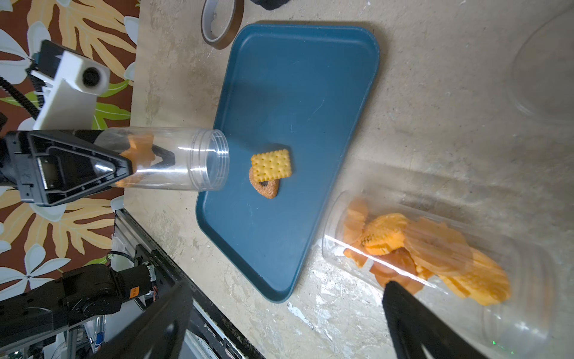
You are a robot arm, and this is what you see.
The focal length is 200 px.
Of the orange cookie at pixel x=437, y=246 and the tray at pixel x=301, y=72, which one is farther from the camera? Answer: The tray.
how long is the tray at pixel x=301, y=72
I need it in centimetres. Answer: 31.0 cm.
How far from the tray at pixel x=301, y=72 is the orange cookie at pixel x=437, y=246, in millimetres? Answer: 211 mm.
